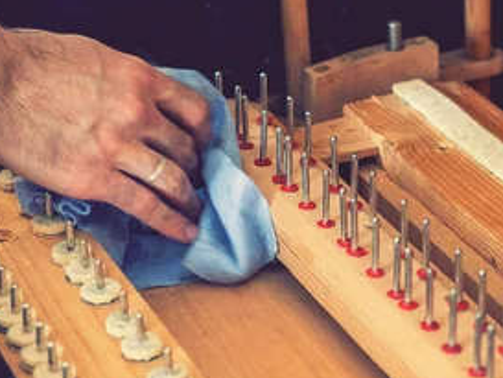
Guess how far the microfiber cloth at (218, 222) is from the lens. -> The microfiber cloth at (218, 222) sits 147 centimeters from the camera.
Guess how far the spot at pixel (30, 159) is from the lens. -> The spot at pixel (30, 159) sits 146 centimeters from the camera.
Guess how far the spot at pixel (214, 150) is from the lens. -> The spot at pixel (214, 150) sits 150 centimeters from the camera.
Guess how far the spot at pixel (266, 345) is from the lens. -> The spot at pixel (266, 345) sits 139 centimeters from the camera.
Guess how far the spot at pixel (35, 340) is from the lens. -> The spot at pixel (35, 340) sits 133 centimeters from the camera.
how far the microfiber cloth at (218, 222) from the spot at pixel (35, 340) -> The actual distance between the microfiber cloth at (218, 222) and the spot at pixel (35, 340) is close to 17 centimeters.
